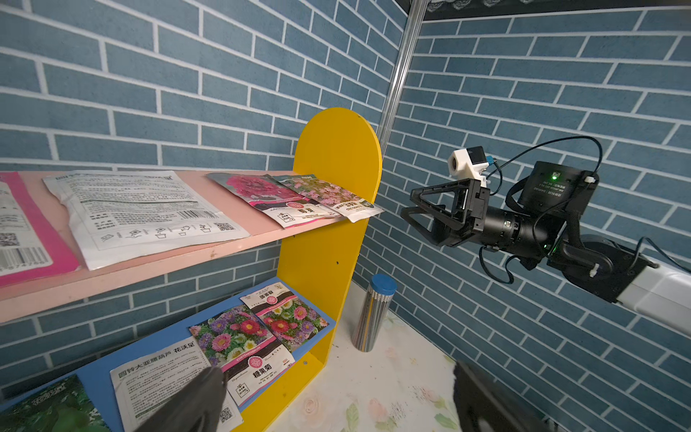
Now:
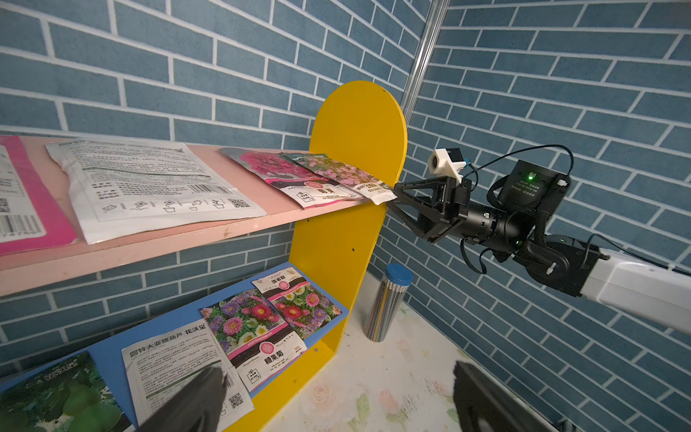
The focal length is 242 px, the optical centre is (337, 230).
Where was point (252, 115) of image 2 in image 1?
[237, 138]
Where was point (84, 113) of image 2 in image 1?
[74, 144]
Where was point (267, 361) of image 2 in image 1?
[255, 375]
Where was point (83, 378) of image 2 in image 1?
[71, 401]
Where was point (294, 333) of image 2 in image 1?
[282, 346]
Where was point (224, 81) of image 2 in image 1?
[209, 109]
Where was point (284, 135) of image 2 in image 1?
[268, 156]
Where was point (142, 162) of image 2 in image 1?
[133, 191]
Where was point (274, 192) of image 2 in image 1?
[257, 214]
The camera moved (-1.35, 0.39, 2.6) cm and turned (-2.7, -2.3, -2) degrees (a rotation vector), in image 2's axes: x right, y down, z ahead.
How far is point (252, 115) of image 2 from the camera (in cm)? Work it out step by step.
Same point in image 1: (237, 138)
Lens distortion: small
With the camera's turn undone = (237, 138) rotated by (2.7, 2.3, 2) degrees = (250, 123)
Shift in y = 123 - 115 = 8 px, too small to triangulate
Estimated depth ~ 48.3 cm
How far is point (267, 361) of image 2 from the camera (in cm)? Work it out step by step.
Same point in image 1: (255, 375)
Lens distortion: small, but non-square pixels can throw off triangulation
Estimated depth ~ 37.9 cm
